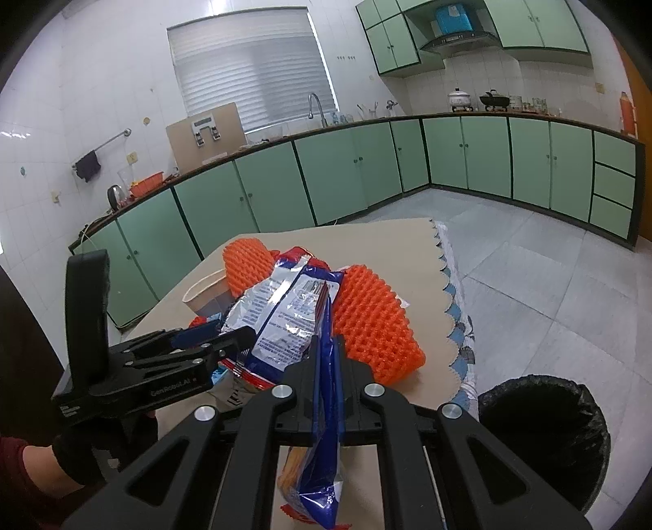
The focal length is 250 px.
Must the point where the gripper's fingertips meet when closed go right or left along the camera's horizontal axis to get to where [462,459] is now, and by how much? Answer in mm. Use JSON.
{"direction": "right", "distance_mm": 35}

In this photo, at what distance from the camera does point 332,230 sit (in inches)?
21.23

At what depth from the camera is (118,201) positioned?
1302 millimetres

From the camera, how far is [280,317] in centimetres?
19.8

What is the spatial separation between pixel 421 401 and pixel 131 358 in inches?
9.02

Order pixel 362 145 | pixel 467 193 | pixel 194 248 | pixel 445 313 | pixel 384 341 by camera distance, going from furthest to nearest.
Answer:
pixel 467 193
pixel 362 145
pixel 194 248
pixel 445 313
pixel 384 341

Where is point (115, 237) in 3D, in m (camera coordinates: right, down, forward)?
(-1.391, -0.269, 1.191)

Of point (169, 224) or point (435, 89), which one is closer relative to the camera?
point (169, 224)

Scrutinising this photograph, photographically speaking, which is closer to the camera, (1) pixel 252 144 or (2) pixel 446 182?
(1) pixel 252 144

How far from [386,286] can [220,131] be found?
73.10 inches

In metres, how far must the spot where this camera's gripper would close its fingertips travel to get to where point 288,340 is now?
0.063

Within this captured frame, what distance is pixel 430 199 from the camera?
6.803 ft

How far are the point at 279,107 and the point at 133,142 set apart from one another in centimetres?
135.6

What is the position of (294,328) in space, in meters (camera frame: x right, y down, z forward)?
(-0.024, 0.039, 0.189)

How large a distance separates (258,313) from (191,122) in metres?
1.860

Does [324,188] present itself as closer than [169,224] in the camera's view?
No

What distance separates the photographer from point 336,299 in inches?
8.71

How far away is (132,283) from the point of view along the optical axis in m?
1.359

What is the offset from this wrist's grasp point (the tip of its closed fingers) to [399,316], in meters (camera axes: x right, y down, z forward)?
(0.059, -0.004, 0.070)

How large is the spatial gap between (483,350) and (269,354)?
83.1cm

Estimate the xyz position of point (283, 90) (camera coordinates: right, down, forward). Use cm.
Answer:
(-40.1, -174.6, 183.0)

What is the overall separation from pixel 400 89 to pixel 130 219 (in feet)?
10.246

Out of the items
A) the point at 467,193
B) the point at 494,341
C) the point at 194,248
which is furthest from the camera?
the point at 467,193

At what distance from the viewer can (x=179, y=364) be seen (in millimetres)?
127

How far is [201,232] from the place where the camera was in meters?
1.521

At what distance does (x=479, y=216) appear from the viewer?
158.8 centimetres

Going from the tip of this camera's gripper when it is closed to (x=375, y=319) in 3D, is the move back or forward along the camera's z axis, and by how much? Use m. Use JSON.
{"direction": "forward", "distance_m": 0.074}
